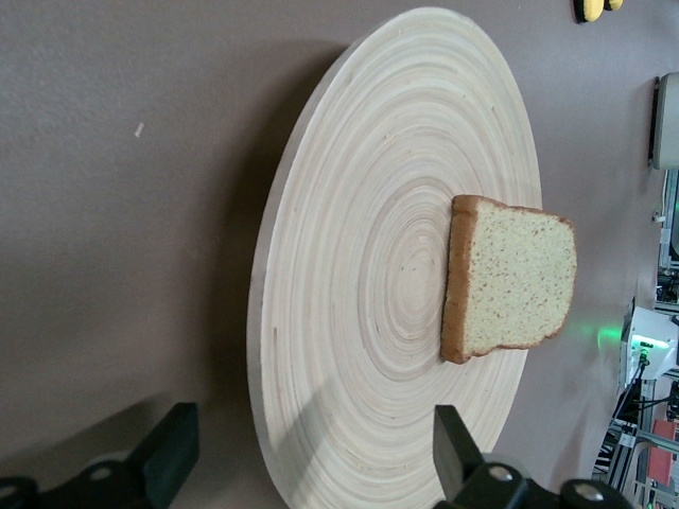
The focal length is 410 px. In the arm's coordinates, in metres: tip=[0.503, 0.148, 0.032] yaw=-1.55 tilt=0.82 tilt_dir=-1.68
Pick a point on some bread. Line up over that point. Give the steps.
Bread: at (512, 262)
Where the gripper would land: (305, 408)
Error right in the image ≈ 0.199 m
Error up in the image ≈ 0.031 m
Image right, in the arm's axes = (cos(yaw), sin(yaw)) = (cos(-1.55), sin(-1.55)) = (0.021, -1.000)
Image up, in the arm's axes = (-sin(yaw), cos(yaw)) = (1.000, 0.021)
Move = error right · image right + error up · image up = 0.199 · (0.021, -1.000) + 0.031 · (1.000, 0.021) = (0.035, -0.198) m
New position = tip + move = (0.503, 0.148) + (0.035, -0.198) = (0.538, -0.050) m
Distance to move = √(0.035² + (-0.198)²) = 0.201 m
Lined up already (within 0.02 m)? 0.201 ≥ 0.02, so no
